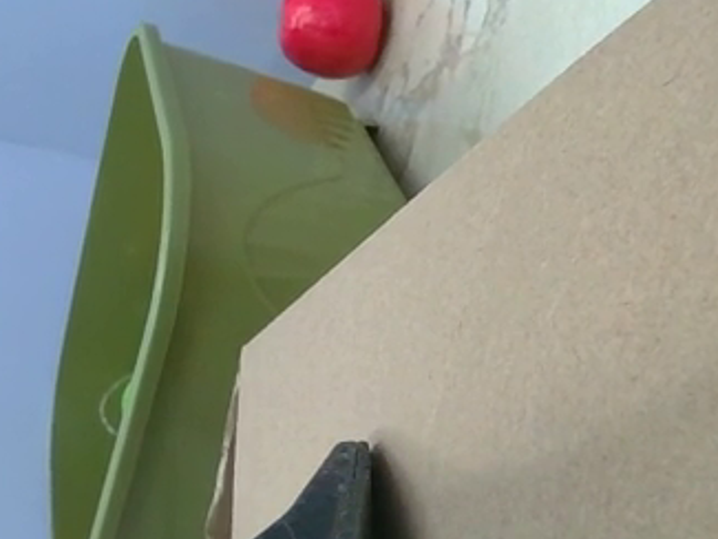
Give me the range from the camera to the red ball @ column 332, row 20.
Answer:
approx. 24.0 inches
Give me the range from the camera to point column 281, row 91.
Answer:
approx. 22.6 inches
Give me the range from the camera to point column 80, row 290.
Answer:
approx. 28.0 inches
